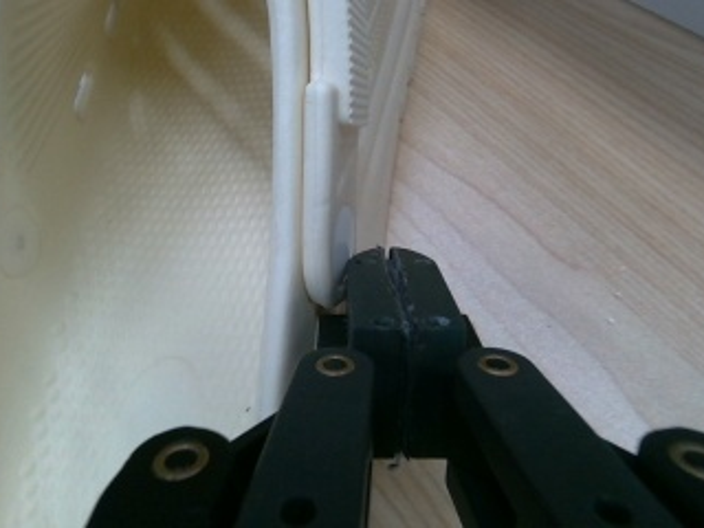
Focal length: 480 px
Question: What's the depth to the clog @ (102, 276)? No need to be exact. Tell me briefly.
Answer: Estimated at 16cm.

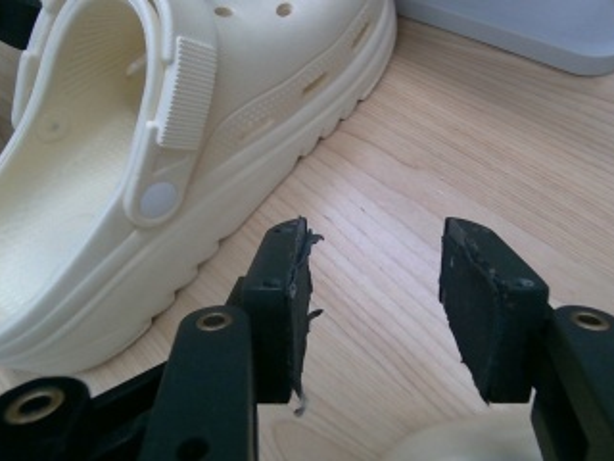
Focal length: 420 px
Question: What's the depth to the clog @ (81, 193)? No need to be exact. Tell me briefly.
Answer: Estimated at 20cm.

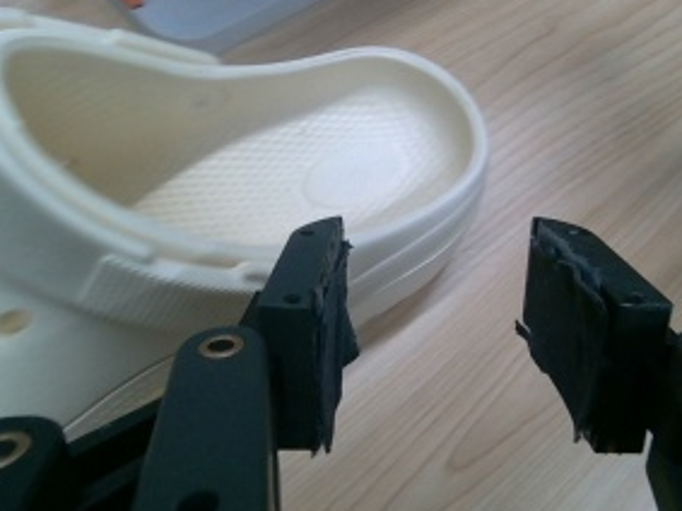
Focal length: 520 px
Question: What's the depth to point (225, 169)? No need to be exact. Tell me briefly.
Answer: Estimated at 19cm.

